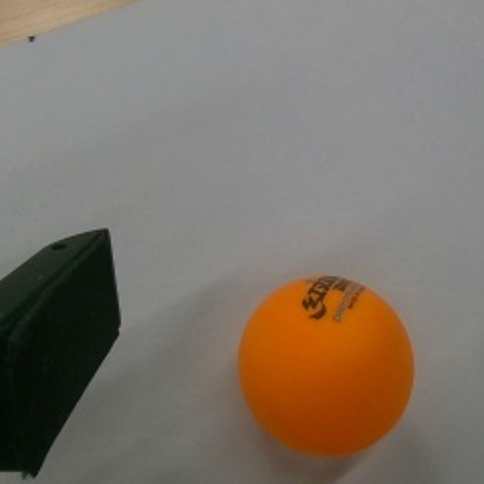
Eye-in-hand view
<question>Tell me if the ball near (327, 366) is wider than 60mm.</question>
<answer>No</answer>
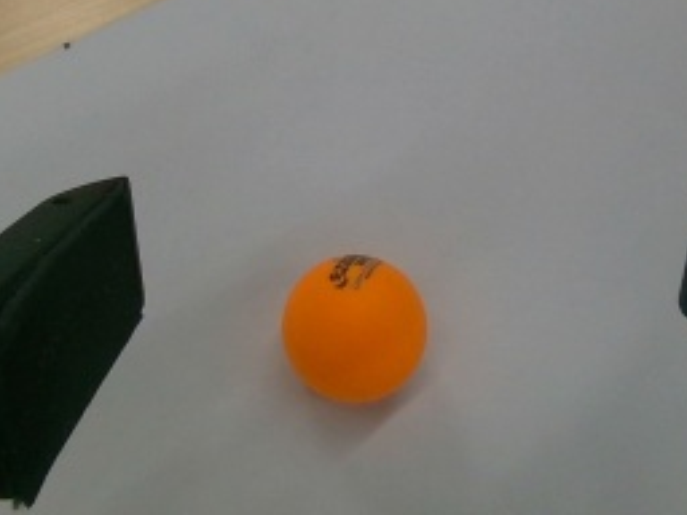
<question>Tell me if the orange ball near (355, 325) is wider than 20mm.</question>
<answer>Yes</answer>
